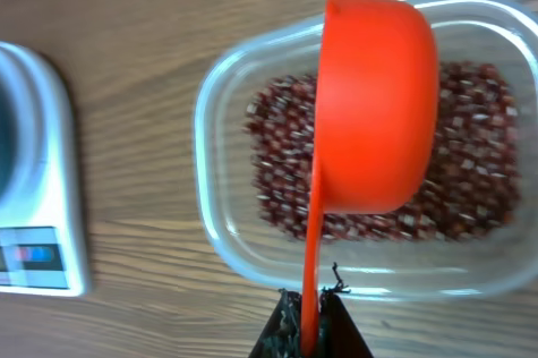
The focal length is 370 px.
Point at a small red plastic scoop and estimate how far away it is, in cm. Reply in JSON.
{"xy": [376, 101], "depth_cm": 9.0}
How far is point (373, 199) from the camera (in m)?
0.099
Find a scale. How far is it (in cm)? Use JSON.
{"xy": [22, 229], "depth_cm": 31.6}
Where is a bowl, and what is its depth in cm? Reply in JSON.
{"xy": [487, 31], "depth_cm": 13.8}
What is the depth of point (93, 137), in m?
0.310
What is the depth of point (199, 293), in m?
0.275
